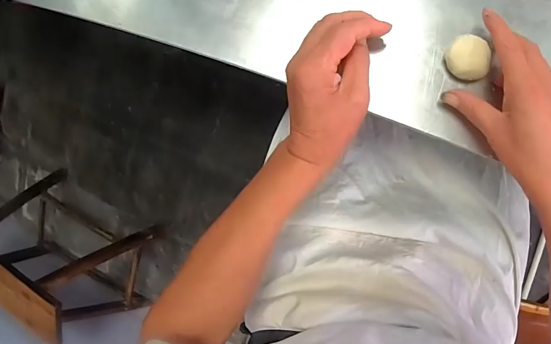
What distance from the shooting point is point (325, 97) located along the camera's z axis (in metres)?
0.30

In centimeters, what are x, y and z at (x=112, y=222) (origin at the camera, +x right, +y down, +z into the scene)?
(-61.8, 17.7, 133.6)

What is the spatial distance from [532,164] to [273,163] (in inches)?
8.80

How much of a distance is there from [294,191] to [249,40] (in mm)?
163

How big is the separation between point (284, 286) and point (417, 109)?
9.60 inches

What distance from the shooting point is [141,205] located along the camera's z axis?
1380 mm

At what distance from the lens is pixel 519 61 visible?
26.1cm

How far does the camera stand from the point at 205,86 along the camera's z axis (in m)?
1.26

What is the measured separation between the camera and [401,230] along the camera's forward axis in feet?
1.45

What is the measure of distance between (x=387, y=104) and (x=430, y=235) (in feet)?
0.59

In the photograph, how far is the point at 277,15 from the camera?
0.37m

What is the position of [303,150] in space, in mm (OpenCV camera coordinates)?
(24, -18, 330)

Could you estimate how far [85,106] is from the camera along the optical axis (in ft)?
4.55

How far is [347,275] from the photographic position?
0.40 metres

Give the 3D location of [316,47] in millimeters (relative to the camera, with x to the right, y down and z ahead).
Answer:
(29, -99, 295)

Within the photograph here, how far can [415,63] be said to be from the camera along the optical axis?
34.9 cm
